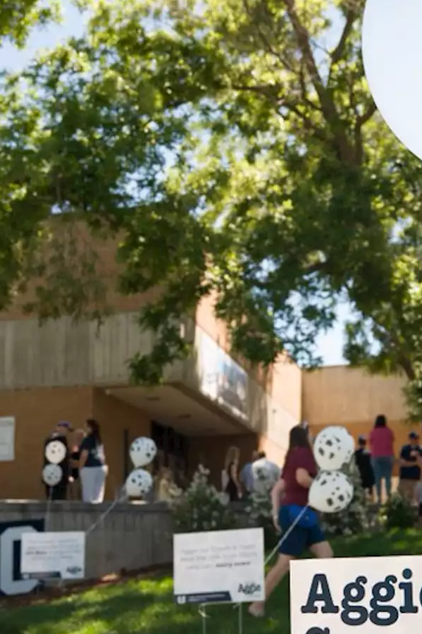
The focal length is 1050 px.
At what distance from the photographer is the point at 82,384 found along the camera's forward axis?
82.5 ft

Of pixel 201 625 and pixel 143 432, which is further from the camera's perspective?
pixel 143 432

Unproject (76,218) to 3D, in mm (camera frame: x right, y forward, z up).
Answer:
(-2281, 18410, 1673)

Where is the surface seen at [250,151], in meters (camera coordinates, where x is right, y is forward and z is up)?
(0.80, 21.27, 3.30)

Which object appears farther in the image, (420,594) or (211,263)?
(211,263)

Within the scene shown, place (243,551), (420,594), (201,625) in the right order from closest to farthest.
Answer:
(420,594) → (243,551) → (201,625)

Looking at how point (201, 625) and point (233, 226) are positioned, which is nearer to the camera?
point (201, 625)

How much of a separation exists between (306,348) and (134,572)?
4.75 meters

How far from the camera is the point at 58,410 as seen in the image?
25517mm

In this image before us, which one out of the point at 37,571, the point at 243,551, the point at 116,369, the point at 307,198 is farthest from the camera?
the point at 116,369

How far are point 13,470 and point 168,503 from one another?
7.15 m

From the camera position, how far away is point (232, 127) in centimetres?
2133

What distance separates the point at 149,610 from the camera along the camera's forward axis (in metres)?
11.3

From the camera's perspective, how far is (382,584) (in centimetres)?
317

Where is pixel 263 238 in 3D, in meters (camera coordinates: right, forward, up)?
(0.84, 16.85, 1.25)

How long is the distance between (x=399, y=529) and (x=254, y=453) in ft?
44.4

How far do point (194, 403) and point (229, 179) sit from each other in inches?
317

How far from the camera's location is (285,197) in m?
19.4

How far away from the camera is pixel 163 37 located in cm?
2021

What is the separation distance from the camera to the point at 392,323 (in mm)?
18305

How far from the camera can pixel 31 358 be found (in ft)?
84.6

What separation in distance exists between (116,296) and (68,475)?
5927mm

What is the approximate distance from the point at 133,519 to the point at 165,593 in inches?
233
